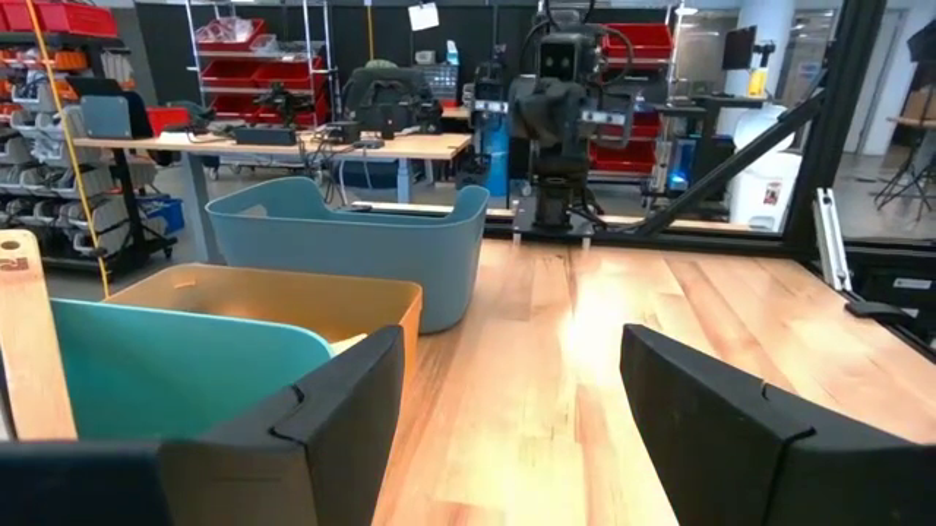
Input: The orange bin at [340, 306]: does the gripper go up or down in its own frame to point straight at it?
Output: down
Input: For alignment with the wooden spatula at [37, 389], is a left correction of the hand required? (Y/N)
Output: Y
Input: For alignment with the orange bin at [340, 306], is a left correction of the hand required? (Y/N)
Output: Y
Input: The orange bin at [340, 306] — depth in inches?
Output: 17.6in
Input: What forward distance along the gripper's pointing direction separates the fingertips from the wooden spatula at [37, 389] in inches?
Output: 3.5in
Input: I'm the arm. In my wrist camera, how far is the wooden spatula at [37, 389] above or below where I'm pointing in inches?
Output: down: 2.9in
